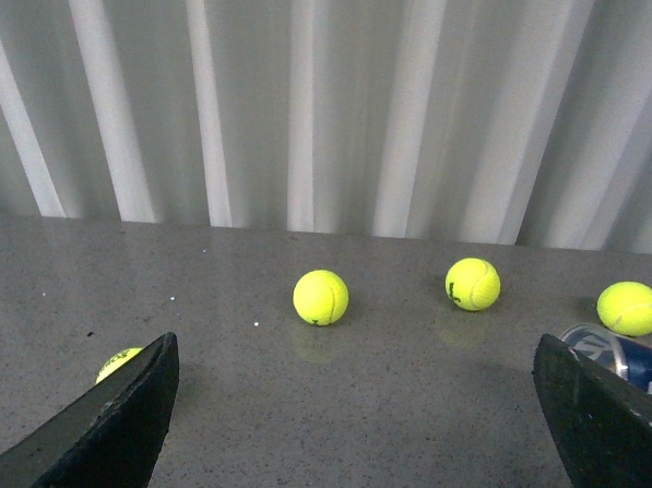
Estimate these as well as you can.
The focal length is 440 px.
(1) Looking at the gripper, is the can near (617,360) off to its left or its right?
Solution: right
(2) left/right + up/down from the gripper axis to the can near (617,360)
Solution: right: 0.225 metres, then down: 0.163 metres
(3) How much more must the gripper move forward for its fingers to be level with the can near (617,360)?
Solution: about 0.171 metres
